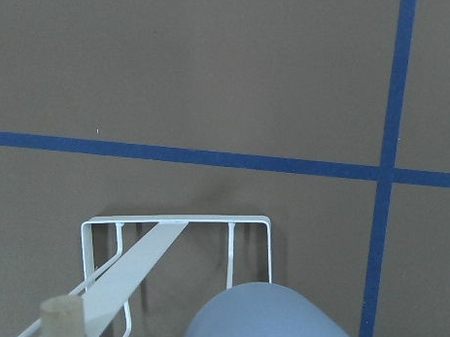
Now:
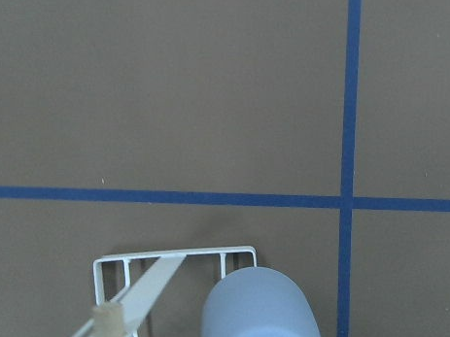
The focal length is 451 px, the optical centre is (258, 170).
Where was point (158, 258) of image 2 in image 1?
[156, 224]
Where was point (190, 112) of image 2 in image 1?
[203, 51]
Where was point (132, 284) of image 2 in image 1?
[124, 252]
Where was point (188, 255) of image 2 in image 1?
[190, 223]
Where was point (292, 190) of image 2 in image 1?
[319, 155]
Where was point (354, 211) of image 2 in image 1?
[394, 185]
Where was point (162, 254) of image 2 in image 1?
[162, 220]
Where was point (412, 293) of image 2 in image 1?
out of view
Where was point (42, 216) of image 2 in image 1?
[26, 165]
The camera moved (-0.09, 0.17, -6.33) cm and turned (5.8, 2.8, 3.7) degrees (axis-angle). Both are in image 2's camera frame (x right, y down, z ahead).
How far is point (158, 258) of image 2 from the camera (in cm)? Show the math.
In image 1: (156, 224)
Lens distortion: small
With the camera's turn undone = (156, 224) rotated by (-5.8, -2.8, -3.7) degrees = (136, 279)
Shift in x = 136 - 158 = -22 px
Pixels from centre = 136 - 258 = -122 px
Depth = (focal length × move right - pixels from centre × move ahead) / shift = (451 × (-0.09) - (-122) × (-6.33)) / (-22) = (-40.59 - 772.26) / (-22) = -812.85 / (-22) = 36.9 cm
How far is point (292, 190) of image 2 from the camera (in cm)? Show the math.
In image 1: (319, 155)
Lens distortion: small
With the camera's turn undone = (319, 155) rotated by (-5.8, -2.8, -3.7) degrees = (297, 197)
Shift in y = 197 - 190 = 7 px, too small to triangulate
Estimated depth ≈ 37.0 cm
